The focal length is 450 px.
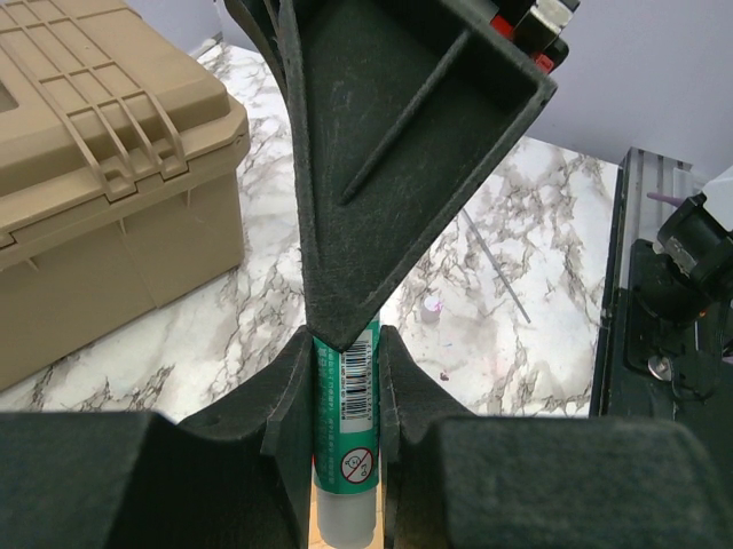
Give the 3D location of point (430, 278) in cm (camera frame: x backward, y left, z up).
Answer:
(-51.2, -6.8, 0.2)

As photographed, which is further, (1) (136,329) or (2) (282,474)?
(1) (136,329)

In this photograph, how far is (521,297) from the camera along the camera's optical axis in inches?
19.91

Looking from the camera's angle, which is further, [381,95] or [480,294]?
[480,294]

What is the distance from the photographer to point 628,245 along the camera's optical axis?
570mm

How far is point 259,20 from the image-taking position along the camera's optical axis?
13.6cm

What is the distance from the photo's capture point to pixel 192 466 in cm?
4.3

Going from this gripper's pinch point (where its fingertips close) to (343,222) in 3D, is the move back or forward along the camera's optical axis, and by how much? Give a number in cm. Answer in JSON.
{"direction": "back", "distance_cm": 4.0}

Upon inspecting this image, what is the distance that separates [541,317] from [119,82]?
44.3cm

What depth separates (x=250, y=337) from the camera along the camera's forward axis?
0.44m

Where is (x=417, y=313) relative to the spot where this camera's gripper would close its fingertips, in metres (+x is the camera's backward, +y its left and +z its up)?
(-0.331, -0.057, -0.017)

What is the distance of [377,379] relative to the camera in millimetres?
126

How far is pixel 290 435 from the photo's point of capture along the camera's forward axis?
0.255ft

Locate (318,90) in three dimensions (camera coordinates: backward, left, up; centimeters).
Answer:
(-10.9, 1.2, 4.6)

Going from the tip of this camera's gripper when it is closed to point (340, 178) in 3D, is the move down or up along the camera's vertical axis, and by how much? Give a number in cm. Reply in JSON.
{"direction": "up", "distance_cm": 4.3}

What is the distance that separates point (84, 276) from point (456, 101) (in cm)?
35.1

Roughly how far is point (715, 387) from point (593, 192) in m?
0.30

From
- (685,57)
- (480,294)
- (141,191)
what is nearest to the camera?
(141,191)

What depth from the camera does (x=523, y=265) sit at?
536 millimetres

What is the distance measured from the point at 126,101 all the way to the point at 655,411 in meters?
0.52

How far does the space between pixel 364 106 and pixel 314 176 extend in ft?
0.07

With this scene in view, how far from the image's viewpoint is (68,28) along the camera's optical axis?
0.35m

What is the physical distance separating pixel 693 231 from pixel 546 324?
0.16 meters

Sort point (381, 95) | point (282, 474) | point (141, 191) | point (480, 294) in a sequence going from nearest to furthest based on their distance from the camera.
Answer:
point (282, 474) → point (381, 95) → point (141, 191) → point (480, 294)

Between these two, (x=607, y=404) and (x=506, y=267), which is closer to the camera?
(x=607, y=404)

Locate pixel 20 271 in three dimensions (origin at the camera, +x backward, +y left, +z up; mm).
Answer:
(-310, 245, 6)

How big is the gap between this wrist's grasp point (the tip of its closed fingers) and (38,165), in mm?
256
